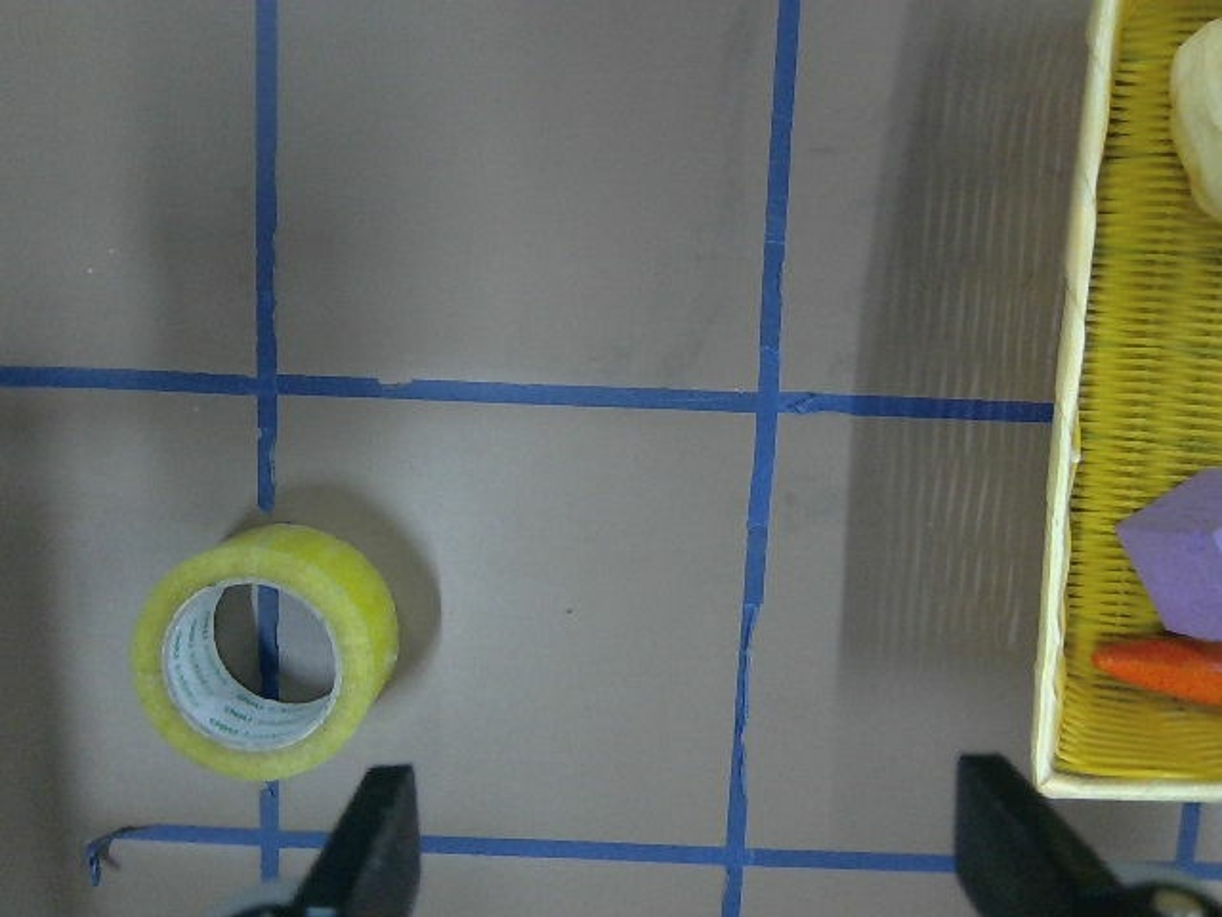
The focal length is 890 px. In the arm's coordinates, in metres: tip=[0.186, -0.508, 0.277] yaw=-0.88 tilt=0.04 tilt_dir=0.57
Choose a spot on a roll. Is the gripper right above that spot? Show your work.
Roll: pixel (231, 730)
Going straight down, the gripper lands at: (641, 543)
Gap right in the picture ≈ -0.195 m
Gap up in the picture ≈ -0.080 m
Picture right, in the arm's axes = (cos(yaw), sin(yaw)) = (cos(-0.88), sin(-0.88)) = (0.637, -0.771)
Picture up, in the arm's axes = (-sin(yaw), cos(yaw)) = (0.771, 0.637)
Move = gap right × picture right + gap up × picture up = -0.195 × (0.637, -0.771) + (-0.080) × (0.771, 0.637) = (-0.186, 0.099) m
Goal = tip + move = (0.186, -0.508) + (-0.186, 0.099) = (0.000, -0.409) m
Length of the move = √((-0.186)² + 0.099²) = 0.211 m
Lined up (within 0.02 m)? 0.211 ≥ 0.02, so no
